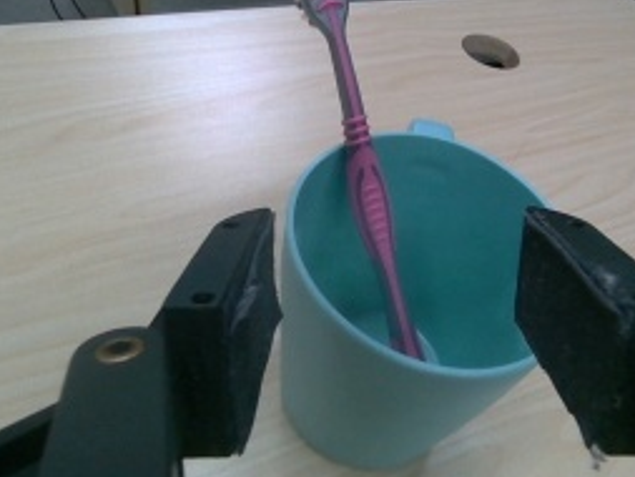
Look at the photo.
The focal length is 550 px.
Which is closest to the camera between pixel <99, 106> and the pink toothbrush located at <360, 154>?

The pink toothbrush located at <360, 154> is nearer the lens.

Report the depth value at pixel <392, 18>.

Roughly 43.3 centimetres from the viewpoint.

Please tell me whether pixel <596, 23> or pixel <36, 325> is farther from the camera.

Pixel <596, 23> is the farther one.

